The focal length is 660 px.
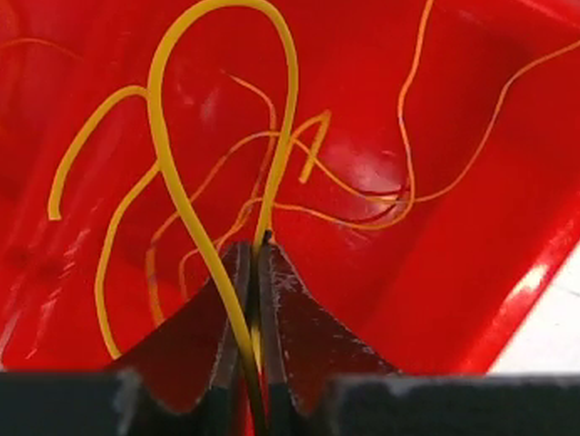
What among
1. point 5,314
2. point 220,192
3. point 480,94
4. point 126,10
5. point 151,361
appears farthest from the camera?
point 220,192

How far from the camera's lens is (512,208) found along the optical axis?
0.191 m

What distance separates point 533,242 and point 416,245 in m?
0.070

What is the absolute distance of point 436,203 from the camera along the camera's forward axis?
0.238 meters

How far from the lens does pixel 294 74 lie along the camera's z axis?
226 millimetres

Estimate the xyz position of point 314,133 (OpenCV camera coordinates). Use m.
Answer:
(0.009, -0.031, 0.237)

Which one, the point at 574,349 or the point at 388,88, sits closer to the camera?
the point at 388,88

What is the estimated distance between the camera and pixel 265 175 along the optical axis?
0.241m

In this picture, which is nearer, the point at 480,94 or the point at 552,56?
the point at 552,56

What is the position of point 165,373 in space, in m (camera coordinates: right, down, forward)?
(-0.015, 0.018, 0.078)

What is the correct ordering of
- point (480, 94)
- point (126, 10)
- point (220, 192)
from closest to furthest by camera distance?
point (126, 10) → point (480, 94) → point (220, 192)

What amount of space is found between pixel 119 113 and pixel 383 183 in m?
0.109

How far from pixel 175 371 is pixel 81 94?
106mm

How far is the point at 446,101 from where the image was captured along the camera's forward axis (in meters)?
0.223

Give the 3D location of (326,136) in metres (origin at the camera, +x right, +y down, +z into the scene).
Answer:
(0.013, -0.029, 0.237)

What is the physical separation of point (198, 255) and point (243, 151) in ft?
0.143

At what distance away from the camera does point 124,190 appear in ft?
0.620

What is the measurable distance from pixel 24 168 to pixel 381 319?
0.146 meters

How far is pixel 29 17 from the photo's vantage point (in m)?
0.231

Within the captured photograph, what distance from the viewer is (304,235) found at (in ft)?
0.811

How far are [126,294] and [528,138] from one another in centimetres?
14.7

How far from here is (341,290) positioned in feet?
0.831

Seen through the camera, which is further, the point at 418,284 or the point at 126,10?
the point at 418,284
